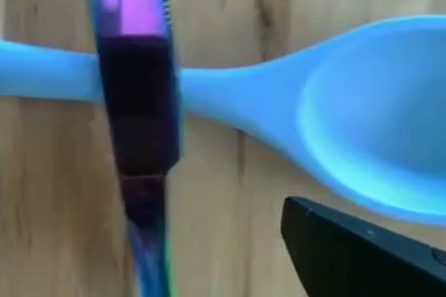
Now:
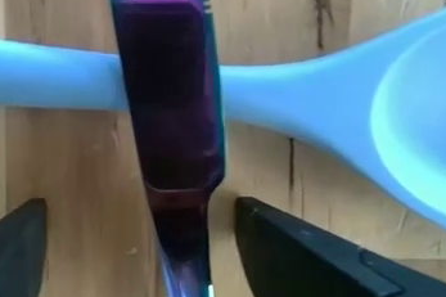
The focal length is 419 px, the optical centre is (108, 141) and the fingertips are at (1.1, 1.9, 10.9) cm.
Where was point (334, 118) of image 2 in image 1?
[273, 115]
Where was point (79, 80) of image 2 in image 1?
[63, 75]
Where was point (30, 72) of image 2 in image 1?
[22, 67]
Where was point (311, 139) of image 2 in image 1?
[256, 132]
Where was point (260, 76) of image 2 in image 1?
[214, 77]
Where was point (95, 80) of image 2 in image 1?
[77, 75]
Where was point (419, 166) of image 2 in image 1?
[340, 156]
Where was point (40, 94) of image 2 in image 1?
[30, 86]
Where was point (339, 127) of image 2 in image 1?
[277, 123]
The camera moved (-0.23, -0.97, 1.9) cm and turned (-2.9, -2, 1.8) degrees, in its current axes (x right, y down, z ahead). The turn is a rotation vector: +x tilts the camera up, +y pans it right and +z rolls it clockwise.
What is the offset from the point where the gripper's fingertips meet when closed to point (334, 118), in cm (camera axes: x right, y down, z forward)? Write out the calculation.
Same point in image 1: (273, 115)
Lens distortion: small
With the camera's turn undone = (273, 115) rotated by (2.9, 2, -1.8) degrees = (290, 88)
Shift in x = 290 - 334 = -44 px
Pixels from centre = 290 - 108 = 182 px
Depth = (focal length * move right - pixels from centre * move ahead) / shift = (419 * (-0.23) - 182 * 1.9) / (-44) = (-96.37 - 345.8) / (-44) = -442.17 / (-44) = 10.0 cm
Right of the camera = (x - centre x) * depth / focal length = (334 - 108) * 10.0 / 419 = 5.4 cm
Down from the camera = (y - centre y) * depth / focal length = (118 - 141) * 10.0 / 419 = -0.5 cm
Offset = (right, down, depth) - fingertips = (5.4, -0.5, 10.0) - (1.1, 1.9, 10.9) = (4.3, -2.4, -0.9) cm
Between the fingers? no
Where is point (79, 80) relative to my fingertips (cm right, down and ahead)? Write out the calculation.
Same point in image 1: (63, 75)
Lens distortion: small
With the camera's turn undone = (63, 75) rotated by (2.9, 2, -1.8) degrees = (75, 55)
Shift in y = 55 - 80 = -25 px
Pixels from centre = 55 - 141 = -86 px
Depth = (focal length * move down - pixels from centre * move ahead) / shift = (419 * (-0.97) - (-86) * 1.9) / (-25) = (-406.43 - (-163.4)) / (-25) = -243.03 / (-25) = 9.7 cm
Right of the camera = (x - centre x) * depth / focal length = (79 - 108) * 9.7 / 419 = -0.7 cm
Down from the camera = (y - centre y) * depth / focal length = (80 - 141) * 9.7 / 419 = -1.4 cm
Offset = (right, down, depth) - fingertips = (-0.7, -1.4, 9.7) - (1.1, 1.9, 10.9) = (-1.8, -3.3, -1.2) cm
Between the fingers? no
